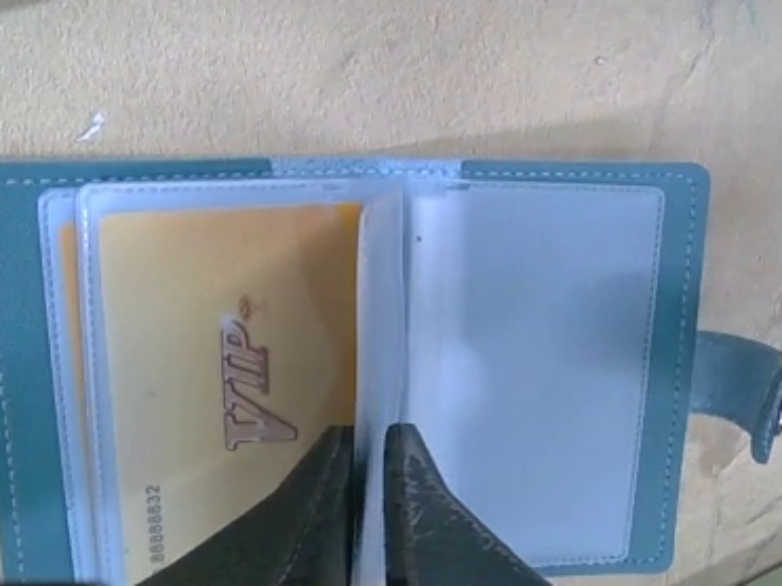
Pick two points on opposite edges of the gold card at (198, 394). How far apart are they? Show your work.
Real size ≈ 4.9 cm
Edge pixels: (113, 398), (355, 389)
Size in pixels = sqrt((355 - 113)^2 + (398 - 389)^2) = 242 px
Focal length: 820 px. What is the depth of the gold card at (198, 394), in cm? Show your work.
Distance from the camera = focal length * real size / size in pixels = 820 * 4.9 / 242 = 16.6 cm
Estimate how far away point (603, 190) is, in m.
0.185
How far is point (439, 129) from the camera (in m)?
0.186
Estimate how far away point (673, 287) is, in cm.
19.3
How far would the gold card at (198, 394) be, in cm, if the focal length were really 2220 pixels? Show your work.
Distance from the camera = focal length * real size / size in pixels = 2220 * 4.9 / 242 = 45.0 cm
